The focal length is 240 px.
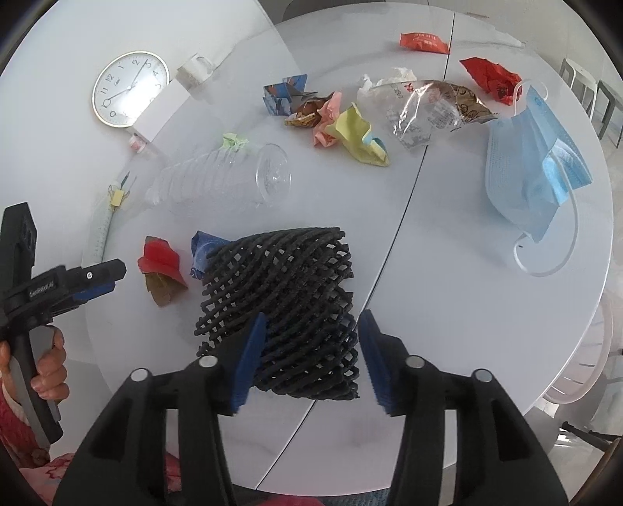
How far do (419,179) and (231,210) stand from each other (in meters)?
0.19

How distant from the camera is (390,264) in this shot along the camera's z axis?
0.16 metres

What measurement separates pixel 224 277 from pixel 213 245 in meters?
0.04

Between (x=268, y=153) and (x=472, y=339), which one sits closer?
(x=472, y=339)

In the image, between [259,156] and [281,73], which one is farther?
[281,73]

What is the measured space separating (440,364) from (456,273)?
6.2 centimetres

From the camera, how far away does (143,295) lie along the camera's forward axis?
0.27m

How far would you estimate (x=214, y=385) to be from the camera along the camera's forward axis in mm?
68

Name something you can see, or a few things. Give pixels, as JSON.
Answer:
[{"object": "black foam net", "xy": [284, 308]}]

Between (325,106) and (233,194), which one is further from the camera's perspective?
(325,106)

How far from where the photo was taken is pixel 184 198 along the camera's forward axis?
0.21 metres

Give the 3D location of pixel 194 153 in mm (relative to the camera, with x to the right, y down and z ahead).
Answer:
(-195, -173, 342)

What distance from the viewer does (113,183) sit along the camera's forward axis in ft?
1.45

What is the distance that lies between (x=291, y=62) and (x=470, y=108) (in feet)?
1.25

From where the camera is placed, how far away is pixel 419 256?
0.519 ft

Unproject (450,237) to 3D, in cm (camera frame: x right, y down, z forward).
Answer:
(10.2, -1.4, 15.3)

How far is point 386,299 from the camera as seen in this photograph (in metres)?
0.16

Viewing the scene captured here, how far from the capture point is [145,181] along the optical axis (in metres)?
0.40
